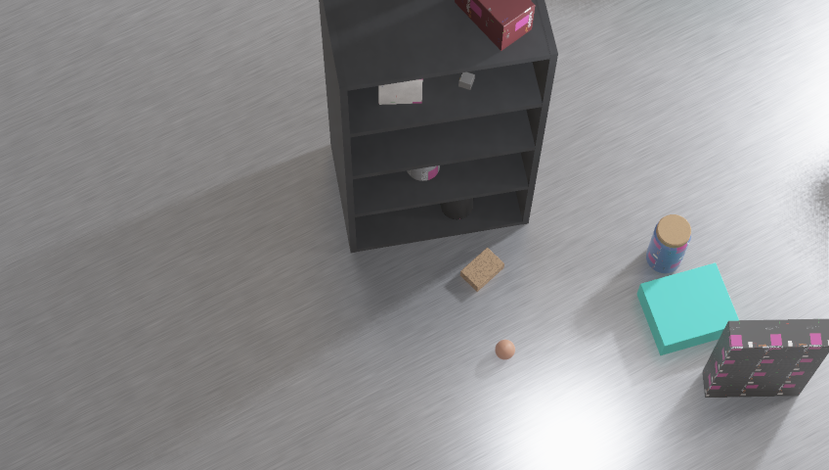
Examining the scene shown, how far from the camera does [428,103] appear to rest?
2858mm

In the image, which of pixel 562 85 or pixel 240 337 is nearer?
pixel 240 337

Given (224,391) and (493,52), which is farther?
(224,391)

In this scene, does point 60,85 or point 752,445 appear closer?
point 752,445

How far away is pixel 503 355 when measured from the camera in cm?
318.0

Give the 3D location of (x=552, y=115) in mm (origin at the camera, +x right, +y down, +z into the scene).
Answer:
(292, -252, 3432)

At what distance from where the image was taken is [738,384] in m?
3.110

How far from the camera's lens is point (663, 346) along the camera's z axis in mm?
3173

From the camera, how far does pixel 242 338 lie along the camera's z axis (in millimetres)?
3222

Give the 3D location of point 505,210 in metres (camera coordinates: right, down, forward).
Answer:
(0.187, -0.051, 3.327)

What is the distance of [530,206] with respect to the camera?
127.99 inches

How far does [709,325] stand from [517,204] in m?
0.462

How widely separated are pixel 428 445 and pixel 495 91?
71.8 cm

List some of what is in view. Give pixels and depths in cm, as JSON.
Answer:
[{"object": "jar", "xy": [669, 244], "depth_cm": 316.2}]

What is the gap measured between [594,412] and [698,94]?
74.9cm

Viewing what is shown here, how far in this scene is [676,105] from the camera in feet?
11.301

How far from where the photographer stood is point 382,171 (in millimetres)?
2990

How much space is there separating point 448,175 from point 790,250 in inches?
28.61
